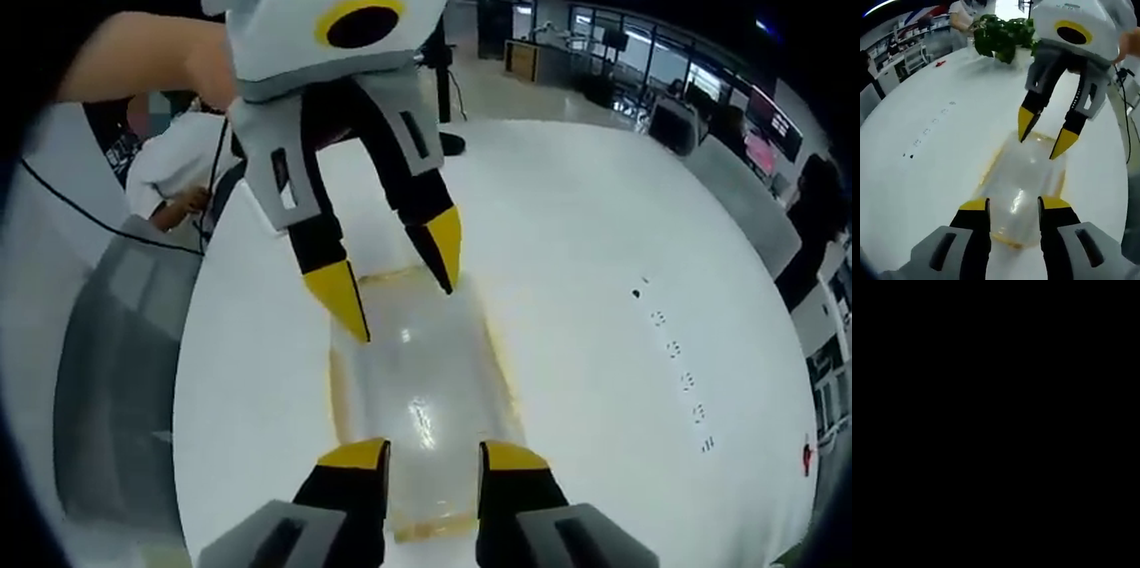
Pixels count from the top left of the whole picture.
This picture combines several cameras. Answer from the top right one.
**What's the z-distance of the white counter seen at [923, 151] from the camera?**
26.9cm

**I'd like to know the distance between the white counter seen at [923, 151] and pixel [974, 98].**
22.9cm

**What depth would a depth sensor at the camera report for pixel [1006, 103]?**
36.7cm

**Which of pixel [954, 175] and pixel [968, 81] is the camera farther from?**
Pixel [968, 81]

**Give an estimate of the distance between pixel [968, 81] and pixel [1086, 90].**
46.0cm

